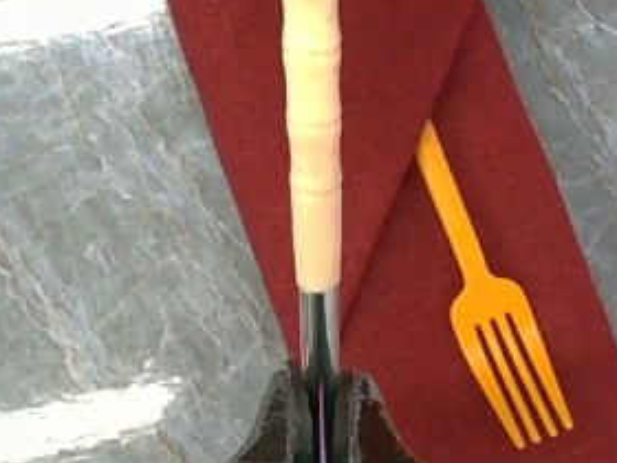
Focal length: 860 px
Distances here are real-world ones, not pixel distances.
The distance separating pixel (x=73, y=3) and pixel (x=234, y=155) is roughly 7.1 cm.
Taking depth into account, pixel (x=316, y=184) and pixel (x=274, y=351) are 16.6 cm apart.
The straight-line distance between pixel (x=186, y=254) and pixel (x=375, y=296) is 6.3 cm.
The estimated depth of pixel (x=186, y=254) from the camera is 27.2 cm.
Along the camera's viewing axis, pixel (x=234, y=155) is 24.9 cm out.
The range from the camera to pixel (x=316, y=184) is 11.5 cm.
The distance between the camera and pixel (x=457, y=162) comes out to 25.0 cm.
